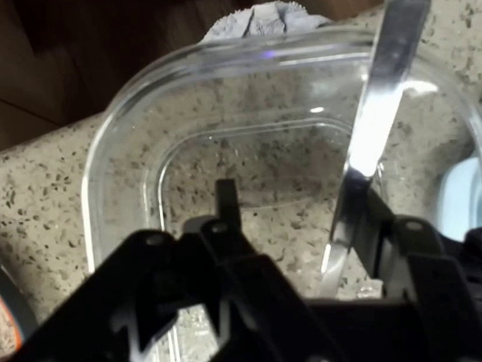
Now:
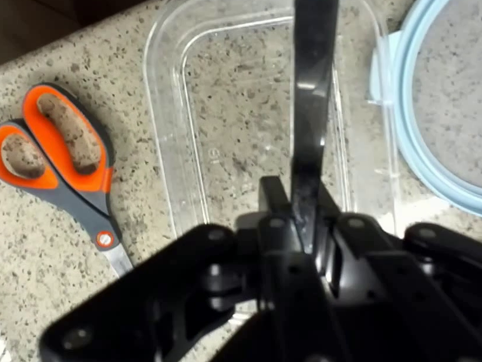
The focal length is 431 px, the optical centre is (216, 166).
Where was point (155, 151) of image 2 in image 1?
hidden
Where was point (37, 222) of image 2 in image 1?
out of view
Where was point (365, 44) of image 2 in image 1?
[423, 175]
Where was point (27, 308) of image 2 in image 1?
out of view
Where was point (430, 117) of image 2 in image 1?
out of view
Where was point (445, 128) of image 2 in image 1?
out of view
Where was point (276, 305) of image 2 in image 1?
on the gripper
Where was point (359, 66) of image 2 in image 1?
[416, 205]
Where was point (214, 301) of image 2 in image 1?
on the gripper
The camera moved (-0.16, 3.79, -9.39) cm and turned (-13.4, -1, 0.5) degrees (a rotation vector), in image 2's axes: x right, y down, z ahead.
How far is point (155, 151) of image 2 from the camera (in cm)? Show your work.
Match in image 1: hidden, so can't triangulate
Depth by eye: about 29.0 cm
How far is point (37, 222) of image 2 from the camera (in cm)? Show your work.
Match in image 1: out of view, so can't triangulate
Depth by eye: about 29.5 cm
